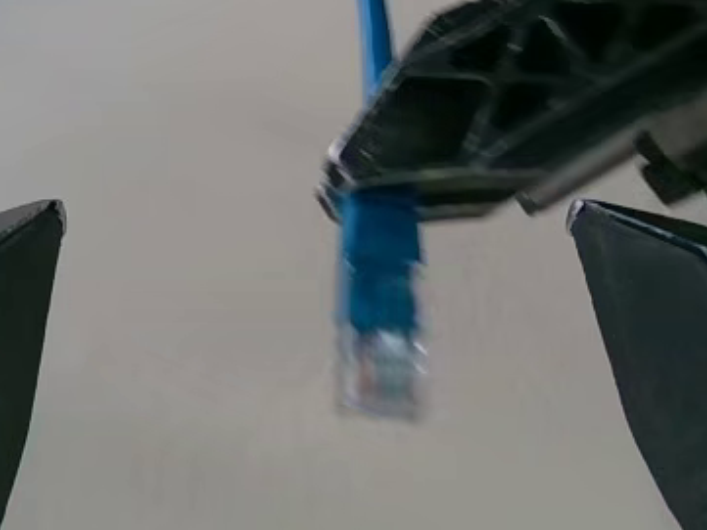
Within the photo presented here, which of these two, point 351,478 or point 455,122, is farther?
point 351,478

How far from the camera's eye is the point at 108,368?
213 mm

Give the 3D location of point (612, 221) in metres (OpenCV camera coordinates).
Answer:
(0.032, -0.006, 0.103)

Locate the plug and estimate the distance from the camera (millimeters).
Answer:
(382, 339), 101 millimeters

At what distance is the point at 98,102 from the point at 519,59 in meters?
0.23

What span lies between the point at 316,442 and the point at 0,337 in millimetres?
139

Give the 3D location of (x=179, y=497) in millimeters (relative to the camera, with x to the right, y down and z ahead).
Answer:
(-43, 57, 190)

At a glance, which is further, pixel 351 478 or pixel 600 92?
pixel 351 478

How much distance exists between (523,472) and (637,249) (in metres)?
0.13

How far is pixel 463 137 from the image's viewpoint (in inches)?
4.38

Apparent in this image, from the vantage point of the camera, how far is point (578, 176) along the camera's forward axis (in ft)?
0.43

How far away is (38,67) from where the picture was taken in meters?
0.31

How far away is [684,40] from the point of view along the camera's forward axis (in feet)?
0.39

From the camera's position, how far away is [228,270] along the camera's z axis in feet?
0.81

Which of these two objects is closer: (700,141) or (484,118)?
(484,118)

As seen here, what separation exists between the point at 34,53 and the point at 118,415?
188mm

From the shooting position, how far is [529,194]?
0.12 m

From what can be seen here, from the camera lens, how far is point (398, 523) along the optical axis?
7.68 inches
